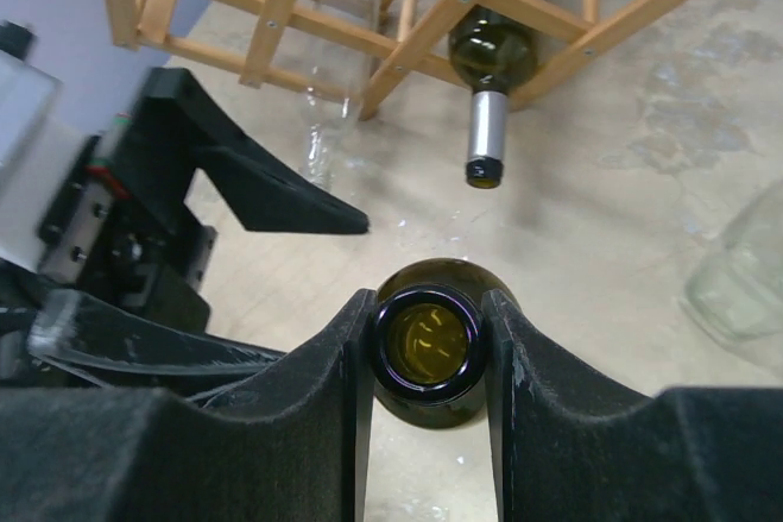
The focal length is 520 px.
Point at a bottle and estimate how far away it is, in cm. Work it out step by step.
Location: (428, 340)
Endpoints: (374, 323), (487, 357)
Apparent size = √((487 − 374)² + (357 − 323)²) = 118 px
True size ≈ 2.9 cm
Depth = focal length × true size / apparent size = 520 × 2.9 / 118 = 12.8 cm
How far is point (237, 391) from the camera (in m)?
0.078
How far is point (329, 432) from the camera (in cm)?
8.1
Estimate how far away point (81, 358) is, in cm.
17.0
